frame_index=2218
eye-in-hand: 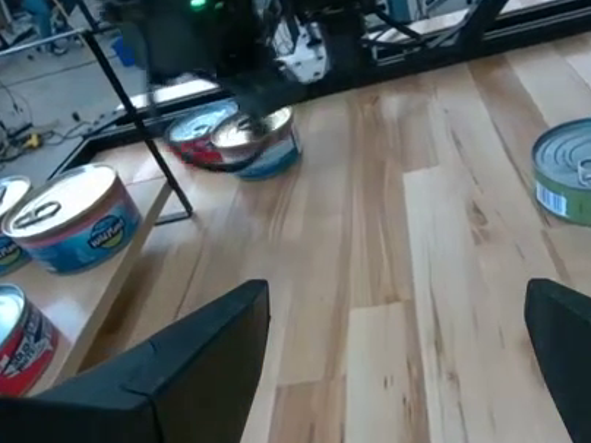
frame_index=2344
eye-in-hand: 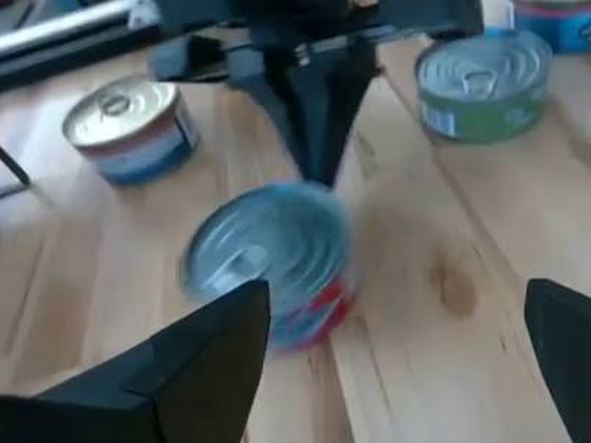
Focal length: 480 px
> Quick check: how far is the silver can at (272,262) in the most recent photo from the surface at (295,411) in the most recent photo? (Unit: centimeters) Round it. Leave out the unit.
7
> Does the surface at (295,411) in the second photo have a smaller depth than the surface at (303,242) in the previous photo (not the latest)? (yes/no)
yes
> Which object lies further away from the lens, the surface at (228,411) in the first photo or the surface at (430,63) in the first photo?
surface at (430,63) in the first photo
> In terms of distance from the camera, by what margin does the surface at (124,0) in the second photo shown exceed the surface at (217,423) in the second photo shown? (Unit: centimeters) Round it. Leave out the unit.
53
